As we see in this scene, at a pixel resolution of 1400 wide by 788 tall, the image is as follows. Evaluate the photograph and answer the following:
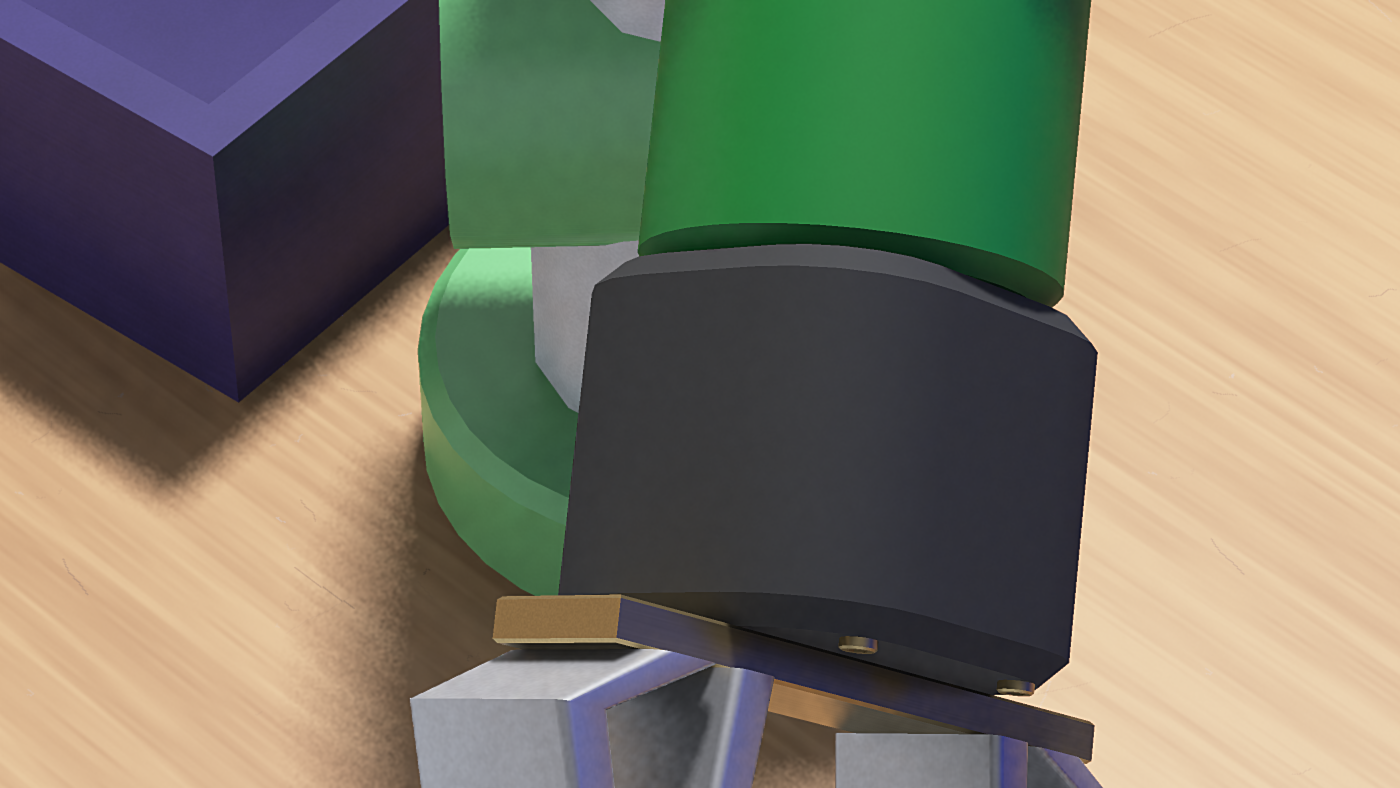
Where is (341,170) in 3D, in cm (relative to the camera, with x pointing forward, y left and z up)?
(106.8, 8.0, 5.0)

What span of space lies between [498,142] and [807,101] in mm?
324

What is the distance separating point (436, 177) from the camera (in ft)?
3.618

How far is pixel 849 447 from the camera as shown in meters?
0.609

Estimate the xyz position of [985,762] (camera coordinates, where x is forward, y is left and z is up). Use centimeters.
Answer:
(64.7, -3.8, -5.0)

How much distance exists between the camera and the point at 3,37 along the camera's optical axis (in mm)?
1051

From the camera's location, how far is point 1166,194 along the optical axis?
3.689ft

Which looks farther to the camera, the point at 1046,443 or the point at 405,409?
the point at 405,409

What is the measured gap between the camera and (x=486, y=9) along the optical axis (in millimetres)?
934

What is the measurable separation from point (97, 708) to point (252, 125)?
0.129 meters

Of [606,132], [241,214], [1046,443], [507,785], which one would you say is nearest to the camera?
[507,785]

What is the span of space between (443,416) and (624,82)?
0.396ft

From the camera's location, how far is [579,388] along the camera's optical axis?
102.1cm

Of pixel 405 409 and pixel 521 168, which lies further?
pixel 405 409

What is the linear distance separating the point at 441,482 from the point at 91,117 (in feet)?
0.361

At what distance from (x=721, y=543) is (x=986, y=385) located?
41 millimetres

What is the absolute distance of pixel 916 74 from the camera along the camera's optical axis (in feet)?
2.047

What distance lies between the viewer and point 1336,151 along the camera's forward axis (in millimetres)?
1134

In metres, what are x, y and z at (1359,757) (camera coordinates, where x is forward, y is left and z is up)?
(1.004, -0.138, -0.076)

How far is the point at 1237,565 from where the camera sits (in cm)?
104.2

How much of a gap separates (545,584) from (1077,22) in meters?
0.403

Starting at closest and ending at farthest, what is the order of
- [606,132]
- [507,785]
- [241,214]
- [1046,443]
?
1. [507,785]
2. [1046,443]
3. [606,132]
4. [241,214]
